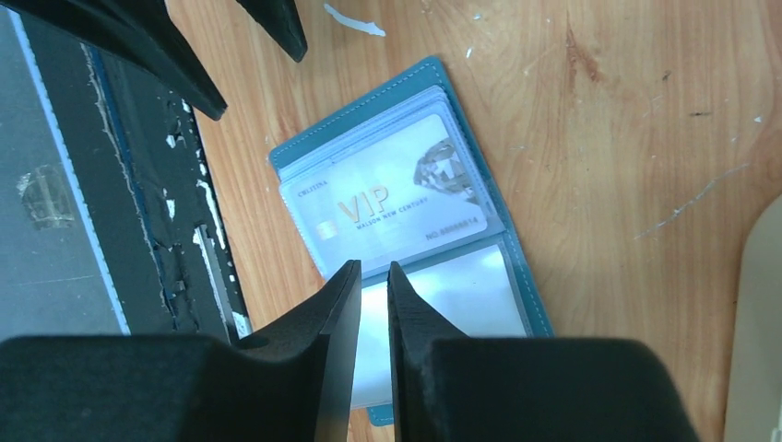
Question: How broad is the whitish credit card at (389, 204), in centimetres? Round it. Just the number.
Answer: 5

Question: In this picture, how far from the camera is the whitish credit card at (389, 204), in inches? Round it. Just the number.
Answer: 7

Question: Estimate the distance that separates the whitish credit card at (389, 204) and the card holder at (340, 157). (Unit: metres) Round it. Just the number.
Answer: 0.03

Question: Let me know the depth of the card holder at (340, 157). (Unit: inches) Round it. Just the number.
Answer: 7

